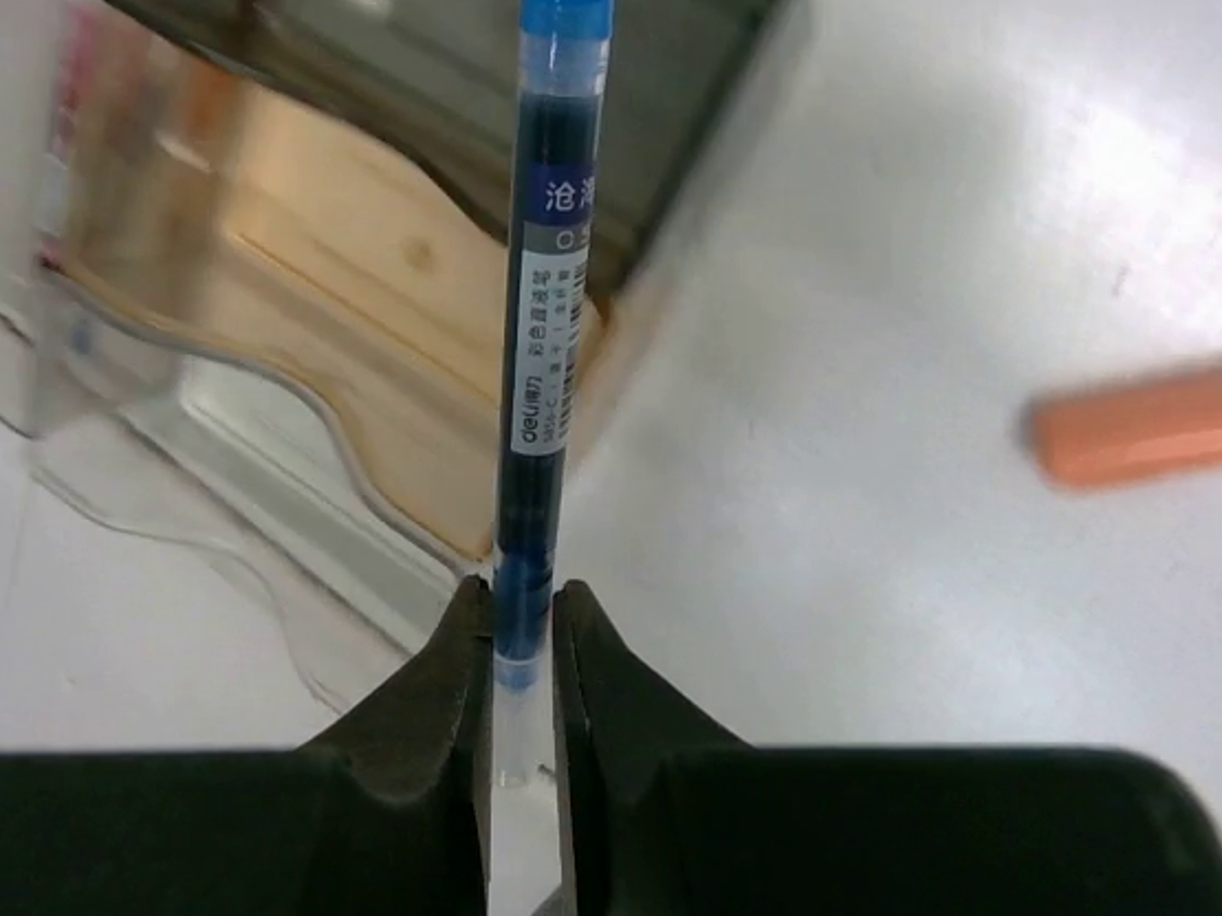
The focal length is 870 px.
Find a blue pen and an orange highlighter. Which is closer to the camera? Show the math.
Blue pen: pixel (566, 7), depth ≈ 8.6 cm
Orange highlighter: pixel (1115, 437), depth ≈ 20.1 cm
Depths: 8.6 < 20.1
Closer to the camera: blue pen
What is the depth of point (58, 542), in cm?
39.5
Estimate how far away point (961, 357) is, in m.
0.224
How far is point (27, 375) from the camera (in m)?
0.368
